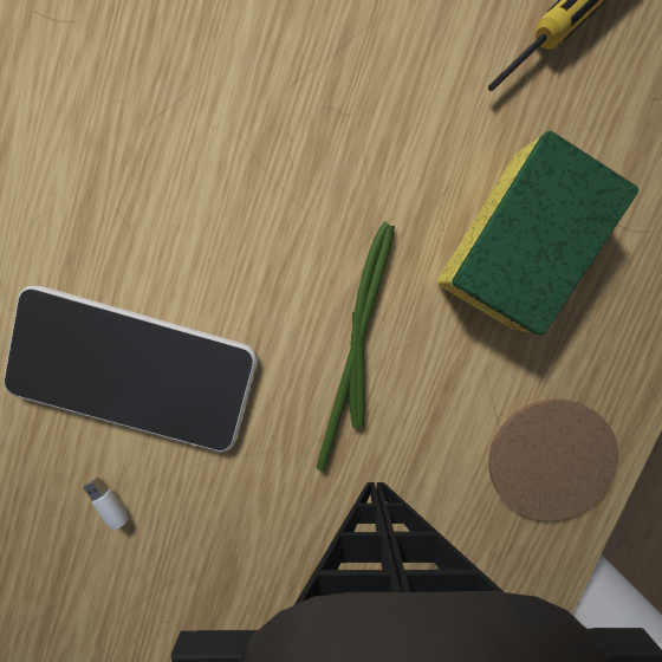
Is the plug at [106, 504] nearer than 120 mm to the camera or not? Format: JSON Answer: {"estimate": false}
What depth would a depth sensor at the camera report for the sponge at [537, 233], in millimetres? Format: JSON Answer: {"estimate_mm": 186}
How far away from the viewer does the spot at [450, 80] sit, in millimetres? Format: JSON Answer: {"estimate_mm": 208}
